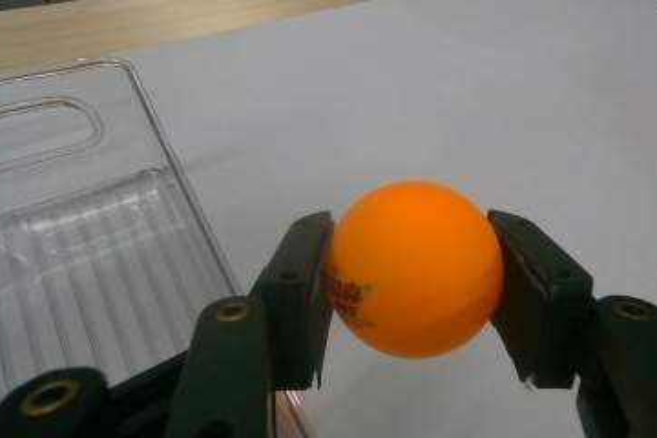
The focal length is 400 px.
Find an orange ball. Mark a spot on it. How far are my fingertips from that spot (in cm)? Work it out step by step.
Where the fingertips would meet: at (406, 241), depth ≈ 11.2 cm
Orange ball: at (415, 260), depth ≈ 6.2 cm
Forward = object depth - fingertip depth = 6.2 - 11.2 = -5.0 cm
Right of the fingertips ≈ -0.3 cm
Down from the fingertips ≈ 0.0 cm
Distance = √(forward² + right² + down²) = √((-5.0)² + (-0.3)² + 0.0²) = 5.0 cm
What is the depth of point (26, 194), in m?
0.200
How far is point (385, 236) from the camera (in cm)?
6.4
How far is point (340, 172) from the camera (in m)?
0.247
